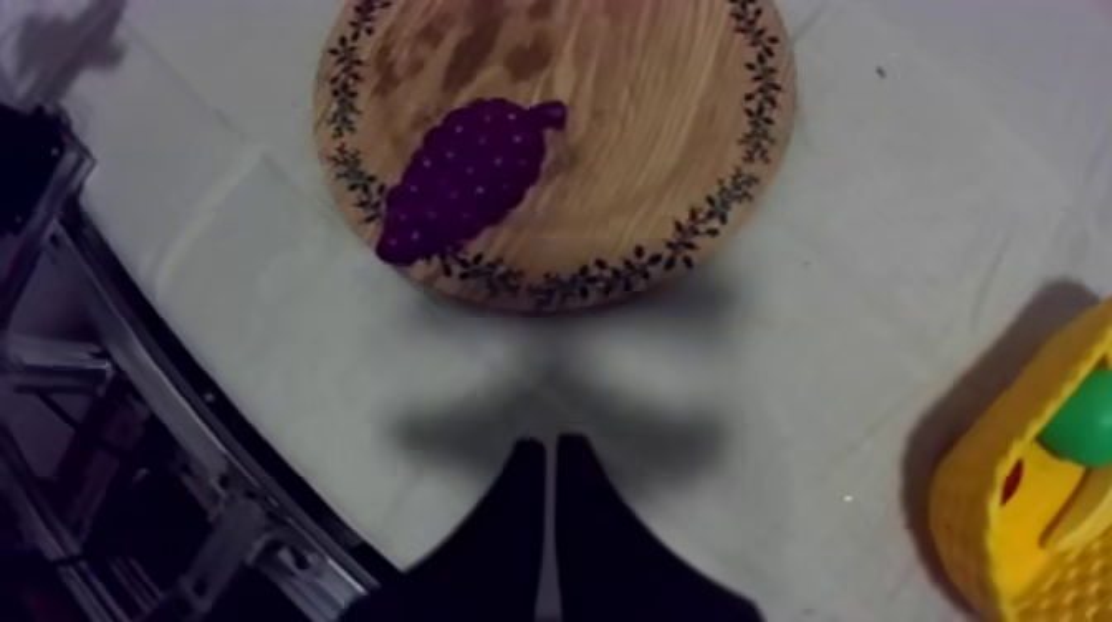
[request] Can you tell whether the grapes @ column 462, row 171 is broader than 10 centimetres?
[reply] no
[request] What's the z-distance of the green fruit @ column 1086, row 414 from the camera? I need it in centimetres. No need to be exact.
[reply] roughly 29 centimetres
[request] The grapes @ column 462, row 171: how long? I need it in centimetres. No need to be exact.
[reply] roughly 10 centimetres
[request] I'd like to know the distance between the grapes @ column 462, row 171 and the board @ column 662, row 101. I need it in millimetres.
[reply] roughly 131 millimetres
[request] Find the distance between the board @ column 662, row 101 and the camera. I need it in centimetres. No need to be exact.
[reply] roughly 37 centimetres
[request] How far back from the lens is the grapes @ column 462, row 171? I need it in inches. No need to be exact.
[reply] roughly 13 inches
